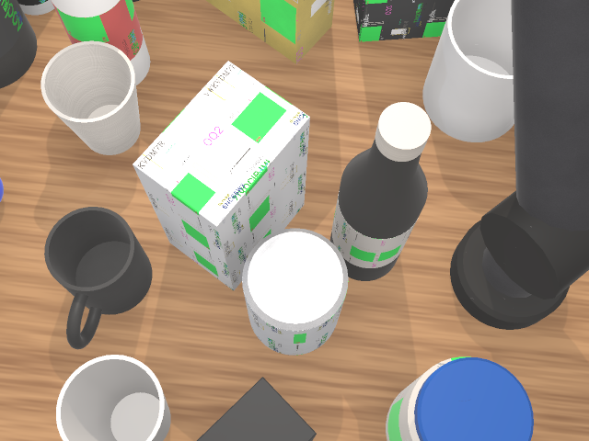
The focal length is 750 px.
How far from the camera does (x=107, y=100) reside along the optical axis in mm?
672

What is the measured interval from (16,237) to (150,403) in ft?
0.608

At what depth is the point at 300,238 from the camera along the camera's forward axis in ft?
1.726

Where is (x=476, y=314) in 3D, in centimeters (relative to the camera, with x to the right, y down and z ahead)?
(14.9, 7.7, 60.8)

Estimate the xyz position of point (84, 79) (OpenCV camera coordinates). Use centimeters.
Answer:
(-17.9, -12.0, 63.9)

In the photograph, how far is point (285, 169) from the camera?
20.70 inches

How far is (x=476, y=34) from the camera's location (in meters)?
0.667

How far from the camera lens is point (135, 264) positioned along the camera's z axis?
565 mm

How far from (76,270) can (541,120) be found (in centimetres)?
39.8

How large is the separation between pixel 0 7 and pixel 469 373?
0.468 meters

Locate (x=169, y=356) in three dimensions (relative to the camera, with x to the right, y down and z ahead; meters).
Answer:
(-0.101, 0.111, 0.607)

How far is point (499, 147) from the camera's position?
0.673 metres

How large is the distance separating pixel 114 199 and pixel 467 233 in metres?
0.303

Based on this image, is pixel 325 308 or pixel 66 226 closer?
pixel 325 308

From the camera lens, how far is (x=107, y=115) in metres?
0.584

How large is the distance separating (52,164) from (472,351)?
15.55 inches

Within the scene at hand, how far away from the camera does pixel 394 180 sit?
45.8 centimetres

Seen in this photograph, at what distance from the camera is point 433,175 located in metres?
0.663

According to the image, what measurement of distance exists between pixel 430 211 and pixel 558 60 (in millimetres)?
295

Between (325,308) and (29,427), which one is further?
(29,427)
